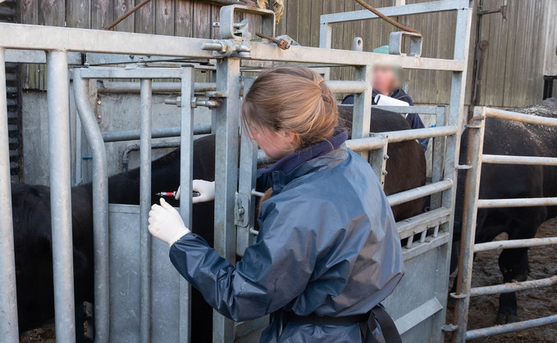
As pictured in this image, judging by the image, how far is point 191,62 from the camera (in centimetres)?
346

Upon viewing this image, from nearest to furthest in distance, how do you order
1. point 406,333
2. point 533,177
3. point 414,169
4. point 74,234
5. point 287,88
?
point 287,88
point 74,234
point 406,333
point 414,169
point 533,177

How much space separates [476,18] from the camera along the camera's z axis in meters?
9.09

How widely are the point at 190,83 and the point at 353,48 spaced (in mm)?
1034

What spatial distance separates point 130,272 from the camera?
1.99 metres

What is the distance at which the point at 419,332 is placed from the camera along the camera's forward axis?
301cm

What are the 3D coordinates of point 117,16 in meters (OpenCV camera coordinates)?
(-1.38, -1.33, 4.63)

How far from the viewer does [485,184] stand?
4.29m

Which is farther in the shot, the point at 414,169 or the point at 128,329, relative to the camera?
the point at 414,169

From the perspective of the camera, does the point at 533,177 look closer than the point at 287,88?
No

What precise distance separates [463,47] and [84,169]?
7.60 ft

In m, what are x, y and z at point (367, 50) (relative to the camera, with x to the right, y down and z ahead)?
(1.21, -1.64, 7.33)

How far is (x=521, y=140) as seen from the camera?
16.0 feet

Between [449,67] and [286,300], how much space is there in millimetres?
1908

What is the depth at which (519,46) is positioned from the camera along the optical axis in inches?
411

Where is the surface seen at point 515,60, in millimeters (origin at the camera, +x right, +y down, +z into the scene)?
(4553, -2143, 10398)

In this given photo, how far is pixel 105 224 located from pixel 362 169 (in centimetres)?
93

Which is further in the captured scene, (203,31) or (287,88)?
(203,31)

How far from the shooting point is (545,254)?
6.06m

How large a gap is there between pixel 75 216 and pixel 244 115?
1.18m

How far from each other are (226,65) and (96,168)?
0.58 metres

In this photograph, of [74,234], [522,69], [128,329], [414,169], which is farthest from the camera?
[522,69]

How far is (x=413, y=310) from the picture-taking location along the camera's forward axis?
113 inches
